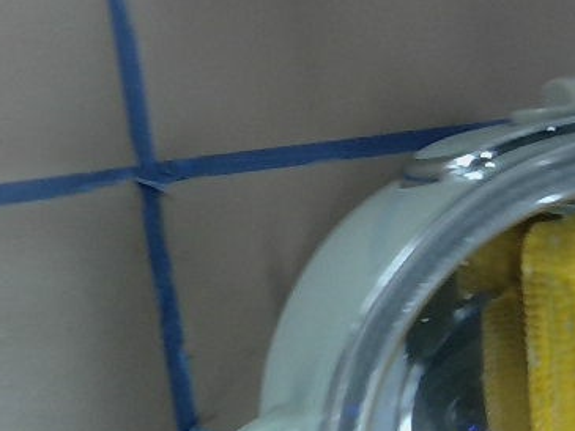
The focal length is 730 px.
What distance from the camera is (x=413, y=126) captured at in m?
0.40

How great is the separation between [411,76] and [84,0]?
17.4cm

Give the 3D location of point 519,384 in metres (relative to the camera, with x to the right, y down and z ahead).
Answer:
(0.103, 0.076, 0.324)

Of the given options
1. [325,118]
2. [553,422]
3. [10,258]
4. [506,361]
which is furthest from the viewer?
[325,118]

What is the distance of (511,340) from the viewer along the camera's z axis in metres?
0.33

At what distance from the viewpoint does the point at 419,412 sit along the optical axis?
335mm

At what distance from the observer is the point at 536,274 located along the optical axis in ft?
1.00

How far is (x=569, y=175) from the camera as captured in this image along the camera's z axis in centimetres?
26.0

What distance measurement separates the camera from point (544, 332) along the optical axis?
306mm

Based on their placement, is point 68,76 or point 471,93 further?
point 471,93

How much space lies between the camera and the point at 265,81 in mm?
385

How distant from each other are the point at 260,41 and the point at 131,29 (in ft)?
0.22

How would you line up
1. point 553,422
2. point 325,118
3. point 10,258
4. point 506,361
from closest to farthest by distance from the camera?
point 553,422 < point 506,361 < point 10,258 < point 325,118

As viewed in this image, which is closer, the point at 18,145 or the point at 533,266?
the point at 533,266

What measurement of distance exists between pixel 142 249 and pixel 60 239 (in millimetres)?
40

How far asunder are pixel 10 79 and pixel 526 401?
0.29 metres

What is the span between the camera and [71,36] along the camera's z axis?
1.211 ft

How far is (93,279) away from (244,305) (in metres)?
0.08

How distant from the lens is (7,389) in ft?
1.16

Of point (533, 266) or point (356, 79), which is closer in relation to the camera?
point (533, 266)

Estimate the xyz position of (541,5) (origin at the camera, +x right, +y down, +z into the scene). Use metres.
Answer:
(0.141, -0.117, 0.413)

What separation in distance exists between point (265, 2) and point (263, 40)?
0.02 m

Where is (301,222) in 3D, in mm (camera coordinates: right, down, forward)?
(7, 4, 380)
